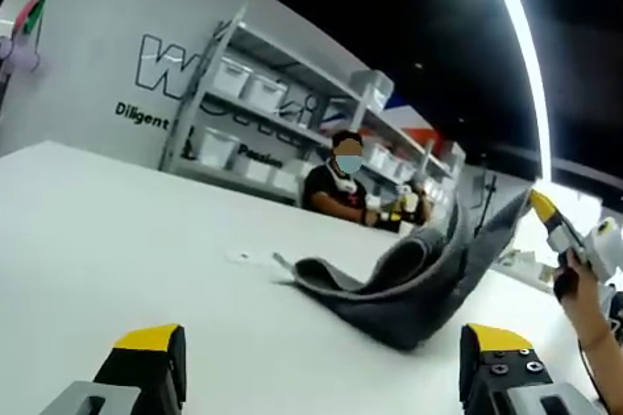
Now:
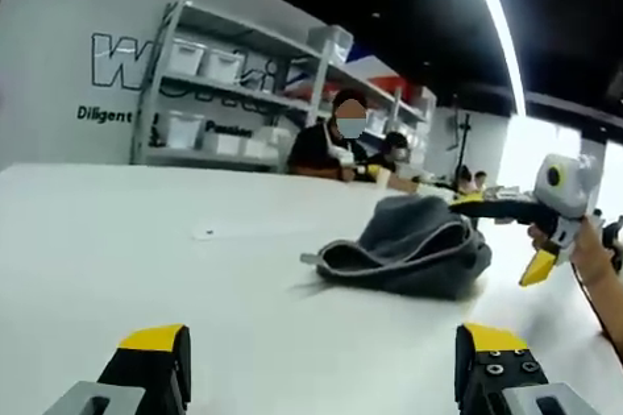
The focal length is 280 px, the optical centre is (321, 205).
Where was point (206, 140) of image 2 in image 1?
[237, 163]
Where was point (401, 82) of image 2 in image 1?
[433, 135]
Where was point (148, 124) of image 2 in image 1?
[183, 135]
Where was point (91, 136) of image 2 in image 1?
[125, 134]
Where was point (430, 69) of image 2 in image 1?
[463, 125]
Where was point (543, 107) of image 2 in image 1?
[567, 174]
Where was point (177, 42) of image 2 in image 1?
[224, 61]
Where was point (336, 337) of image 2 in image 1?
[360, 370]
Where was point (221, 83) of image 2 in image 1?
[261, 110]
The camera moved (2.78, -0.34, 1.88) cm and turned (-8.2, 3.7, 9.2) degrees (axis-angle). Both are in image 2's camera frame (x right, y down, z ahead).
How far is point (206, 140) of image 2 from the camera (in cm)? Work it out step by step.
Match in image 1: (237, 163)
Lens distortion: too large to triangulate
Depth by eye ≈ 226.5 cm
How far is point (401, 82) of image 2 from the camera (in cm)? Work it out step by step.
Match in image 1: (433, 135)
Lens distortion: too large to triangulate
Depth by eye ≈ 485.4 cm
